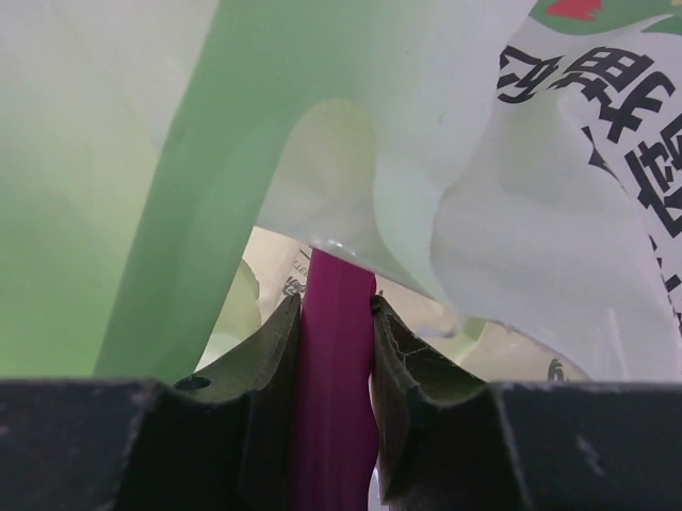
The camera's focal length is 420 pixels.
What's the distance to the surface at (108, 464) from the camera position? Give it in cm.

3.1 cm

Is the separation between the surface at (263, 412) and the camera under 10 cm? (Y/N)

Y

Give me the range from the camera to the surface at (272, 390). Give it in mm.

76 mm

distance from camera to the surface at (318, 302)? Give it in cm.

12.0 cm

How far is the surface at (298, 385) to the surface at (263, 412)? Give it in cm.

3.9 cm

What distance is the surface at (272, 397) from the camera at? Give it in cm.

7.6 cm

